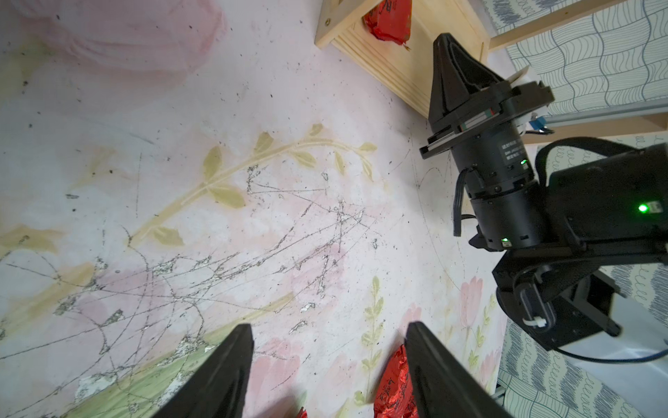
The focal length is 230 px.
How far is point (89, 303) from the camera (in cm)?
14.7
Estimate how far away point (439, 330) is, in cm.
40.9
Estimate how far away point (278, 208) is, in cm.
21.7
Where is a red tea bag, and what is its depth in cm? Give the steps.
Position in the image: (388, 19)
Opposite edges: (363, 20), (410, 22)
Span in pixels = √((410 - 363)² + (22 - 20)²) = 47 px
Real span ≈ 4.9 cm
Distance from the camera = focal length · real span / span in pixels = 230 · 4.9 / 47 = 24.0 cm
